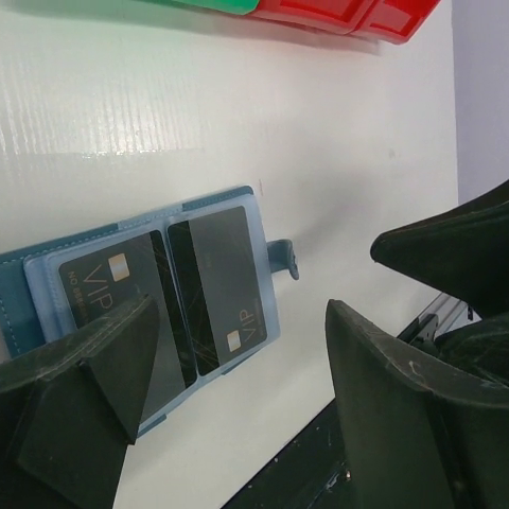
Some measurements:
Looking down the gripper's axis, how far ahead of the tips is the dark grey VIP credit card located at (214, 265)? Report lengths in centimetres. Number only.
6.3
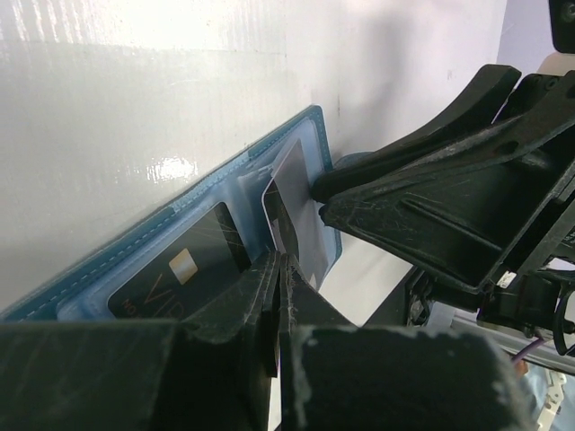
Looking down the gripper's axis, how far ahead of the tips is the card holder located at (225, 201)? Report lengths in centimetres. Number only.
1.2
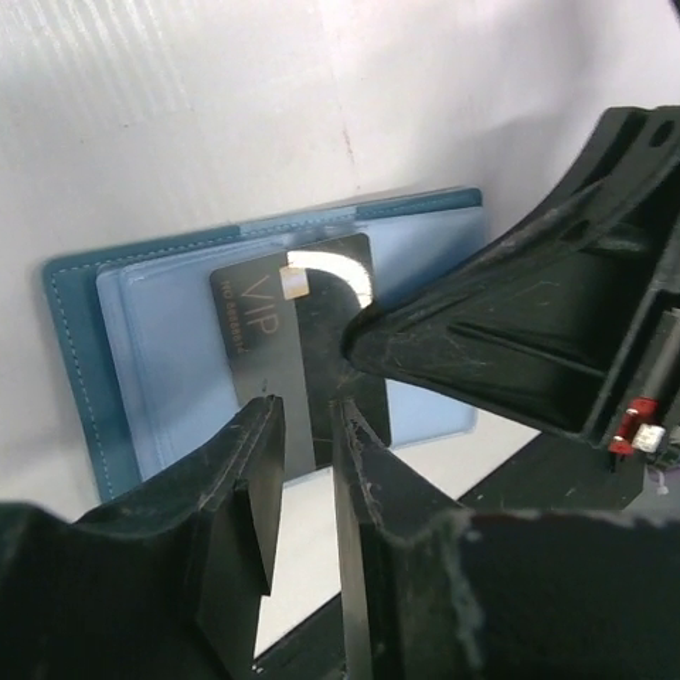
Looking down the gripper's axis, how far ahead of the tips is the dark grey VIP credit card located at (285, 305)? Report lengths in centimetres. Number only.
4.5
